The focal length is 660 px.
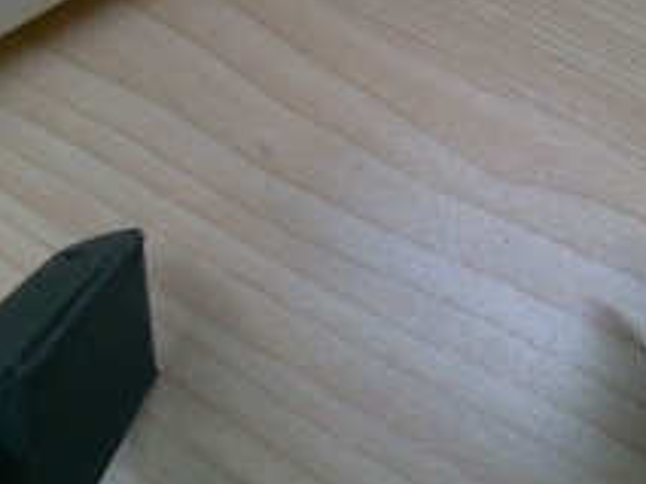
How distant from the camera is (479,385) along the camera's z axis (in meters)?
0.10

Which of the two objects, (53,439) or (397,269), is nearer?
(53,439)

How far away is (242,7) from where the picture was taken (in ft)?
0.45

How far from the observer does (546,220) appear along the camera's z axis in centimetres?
11.5

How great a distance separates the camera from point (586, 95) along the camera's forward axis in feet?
0.41

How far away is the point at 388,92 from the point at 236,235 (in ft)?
0.14

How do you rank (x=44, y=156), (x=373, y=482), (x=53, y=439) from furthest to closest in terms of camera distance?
(x=44, y=156)
(x=373, y=482)
(x=53, y=439)

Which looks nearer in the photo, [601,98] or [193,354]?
[193,354]

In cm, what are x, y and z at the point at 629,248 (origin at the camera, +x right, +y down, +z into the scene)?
(5.3, 0.1, 11.2)

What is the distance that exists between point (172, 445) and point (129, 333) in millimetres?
25

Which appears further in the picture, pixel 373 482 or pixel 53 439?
pixel 373 482

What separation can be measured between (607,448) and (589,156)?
0.171 ft

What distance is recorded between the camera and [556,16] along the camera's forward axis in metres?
0.14

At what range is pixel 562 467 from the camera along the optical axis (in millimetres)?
97

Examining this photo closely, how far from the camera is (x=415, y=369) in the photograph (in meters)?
0.10

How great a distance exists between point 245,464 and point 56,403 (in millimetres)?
39

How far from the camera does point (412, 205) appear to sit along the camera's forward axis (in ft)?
0.38

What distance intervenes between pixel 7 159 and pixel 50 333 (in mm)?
69

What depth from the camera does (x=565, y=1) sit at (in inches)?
5.40

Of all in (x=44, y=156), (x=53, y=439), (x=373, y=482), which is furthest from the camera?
(x=44, y=156)

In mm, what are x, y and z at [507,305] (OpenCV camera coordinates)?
(30, 10, 108)

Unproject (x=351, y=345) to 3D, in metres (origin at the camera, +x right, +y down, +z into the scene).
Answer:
(0.005, 0.016, 0.106)
